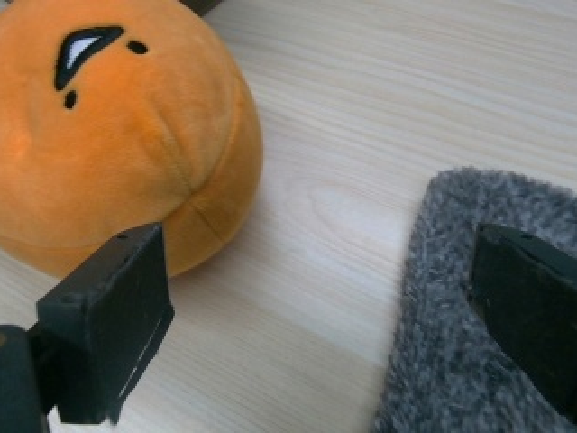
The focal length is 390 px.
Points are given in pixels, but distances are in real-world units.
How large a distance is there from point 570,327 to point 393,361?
0.103 m

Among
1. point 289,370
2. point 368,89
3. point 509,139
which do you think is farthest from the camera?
point 368,89

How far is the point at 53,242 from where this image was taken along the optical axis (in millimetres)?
127

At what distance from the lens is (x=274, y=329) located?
17.7 centimetres

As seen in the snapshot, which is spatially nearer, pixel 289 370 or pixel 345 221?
pixel 289 370

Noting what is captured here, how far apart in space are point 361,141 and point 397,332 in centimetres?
11.3

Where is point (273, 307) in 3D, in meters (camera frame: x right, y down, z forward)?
(-0.007, 0.042, 0.182)

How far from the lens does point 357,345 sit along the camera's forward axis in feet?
0.563

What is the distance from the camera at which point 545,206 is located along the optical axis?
0.172 m

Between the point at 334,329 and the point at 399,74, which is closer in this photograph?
the point at 334,329

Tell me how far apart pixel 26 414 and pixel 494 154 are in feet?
0.783

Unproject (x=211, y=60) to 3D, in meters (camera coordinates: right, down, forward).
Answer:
(-0.028, -0.056, 0.141)

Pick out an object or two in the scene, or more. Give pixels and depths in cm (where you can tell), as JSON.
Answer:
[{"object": "grey fuzzy cloth", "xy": [462, 298]}, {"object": "plush toy", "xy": [91, 143], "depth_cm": 12.3}]

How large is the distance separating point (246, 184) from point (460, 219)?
0.101 meters

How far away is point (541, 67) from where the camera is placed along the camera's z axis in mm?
259

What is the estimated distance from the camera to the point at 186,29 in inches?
5.52

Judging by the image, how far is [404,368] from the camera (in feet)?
0.512

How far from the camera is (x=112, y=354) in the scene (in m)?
0.069
